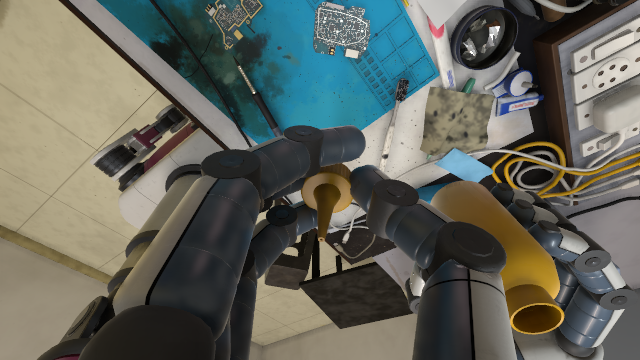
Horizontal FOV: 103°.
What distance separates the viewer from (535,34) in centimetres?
29.8

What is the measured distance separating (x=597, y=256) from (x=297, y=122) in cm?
30.8

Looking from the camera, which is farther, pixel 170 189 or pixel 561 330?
pixel 170 189

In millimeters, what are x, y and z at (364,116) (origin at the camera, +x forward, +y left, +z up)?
(353, -61, 87)

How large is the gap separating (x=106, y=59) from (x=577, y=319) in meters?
1.420

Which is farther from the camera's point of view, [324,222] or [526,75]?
[526,75]

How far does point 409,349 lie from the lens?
1875 mm

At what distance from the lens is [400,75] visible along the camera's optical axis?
321 mm

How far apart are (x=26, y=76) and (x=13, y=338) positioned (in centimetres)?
141.3

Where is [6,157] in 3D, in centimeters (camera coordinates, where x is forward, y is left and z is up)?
(127.4, 154.6, 11.1)

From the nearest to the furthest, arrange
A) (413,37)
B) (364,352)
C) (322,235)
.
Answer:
(322,235)
(413,37)
(364,352)

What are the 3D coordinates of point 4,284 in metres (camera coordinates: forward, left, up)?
(1.468, 1.793, -0.594)

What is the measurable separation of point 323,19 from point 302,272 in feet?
3.502

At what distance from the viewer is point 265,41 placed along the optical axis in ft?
0.972

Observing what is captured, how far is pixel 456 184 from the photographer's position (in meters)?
0.187

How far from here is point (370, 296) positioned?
124.5 cm

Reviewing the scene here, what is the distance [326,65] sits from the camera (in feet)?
1.026

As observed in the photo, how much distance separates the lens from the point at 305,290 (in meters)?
1.207

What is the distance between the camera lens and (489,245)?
86 mm

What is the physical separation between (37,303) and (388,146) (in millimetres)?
2266

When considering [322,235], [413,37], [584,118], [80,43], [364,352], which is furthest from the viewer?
[364,352]

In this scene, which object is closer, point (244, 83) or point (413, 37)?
point (413, 37)

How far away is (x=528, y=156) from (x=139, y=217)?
92.2 cm
